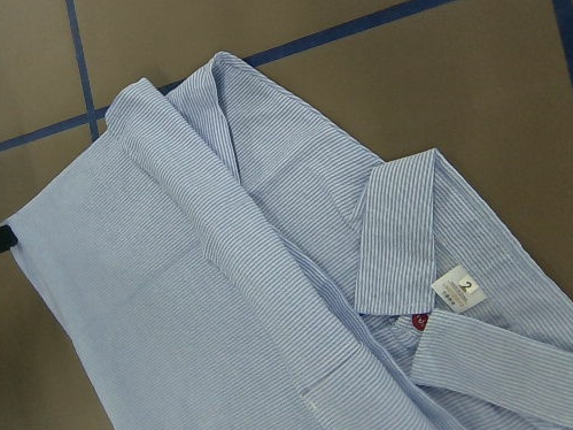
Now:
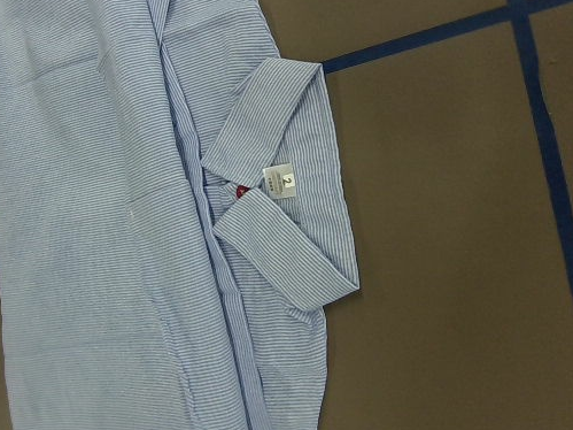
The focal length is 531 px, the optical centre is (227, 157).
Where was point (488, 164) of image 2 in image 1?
[521, 123]
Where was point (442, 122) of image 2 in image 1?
[472, 81]
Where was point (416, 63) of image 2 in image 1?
[444, 20]
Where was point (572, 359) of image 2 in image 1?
out of view
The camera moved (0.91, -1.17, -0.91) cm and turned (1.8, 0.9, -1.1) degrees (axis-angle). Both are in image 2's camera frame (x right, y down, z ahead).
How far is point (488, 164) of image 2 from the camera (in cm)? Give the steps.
In image 1: (521, 123)
Lens distortion: small
With the camera's turn undone = (521, 123) rotated by (-1.8, -0.9, 1.1) degrees = (510, 145)
Parallax in x = 510 - 488 = 22 px
Pixels from centre = 510 - 227 = 283 px
Depth = (focal length * move right - pixels from centre * move ahead) / parallax = (531 * 0.91 - 283 * (-0.91)) / 22 = (483.21 - (-257.53)) / 22 = 740.74 / 22 = 33.7 cm
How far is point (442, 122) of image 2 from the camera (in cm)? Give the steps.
In image 1: (472, 81)
Lens distortion: small
With the camera's turn undone = (472, 81) rotated by (-1.8, -0.9, 1.1) degrees = (462, 103)
Parallax in x = 462 - 442 = 20 px
Pixels from centre = 462 - 227 = 235 px
Depth = (focal length * move right - pixels from centre * move ahead) / parallax = (531 * 0.91 - 235 * (-0.91)) / 20 = (483.21 - (-213.85)) / 20 = 697.06 / 20 = 34.9 cm
